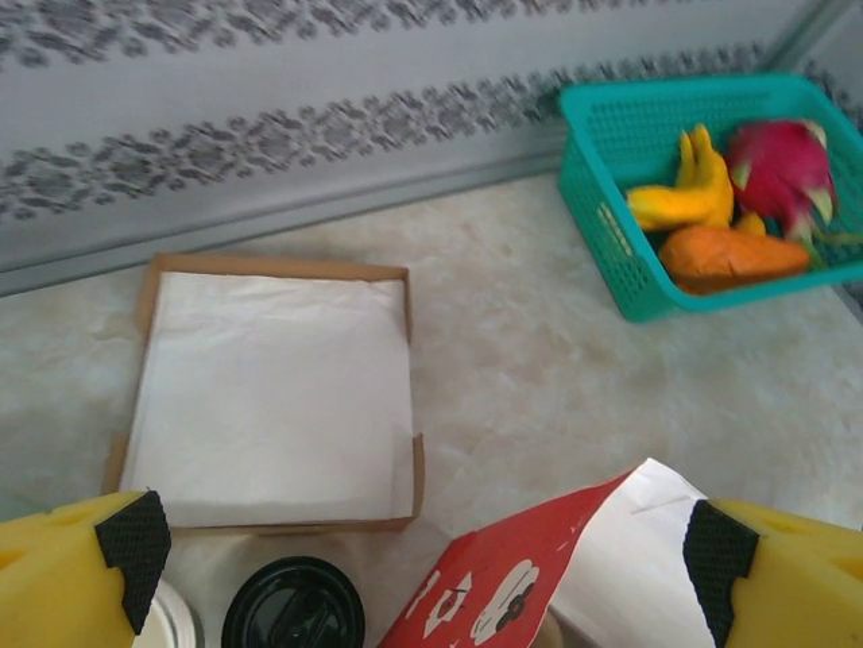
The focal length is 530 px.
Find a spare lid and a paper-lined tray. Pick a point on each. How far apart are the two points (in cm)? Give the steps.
Spare lid: at (293, 609), depth ≈ 35.8 cm
Paper-lined tray: at (271, 392), depth ≈ 40.8 cm
Gap in the image plane ≈ 14.5 cm
Depth gap = 40.8 − 35.8 = 5.0 cm
Straight-line distance = √(gap in the image plane² + depth gap²) = √(14.5² + 5.0²) = 15.3 cm
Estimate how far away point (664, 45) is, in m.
0.577
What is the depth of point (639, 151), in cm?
62.4
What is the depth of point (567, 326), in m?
0.527
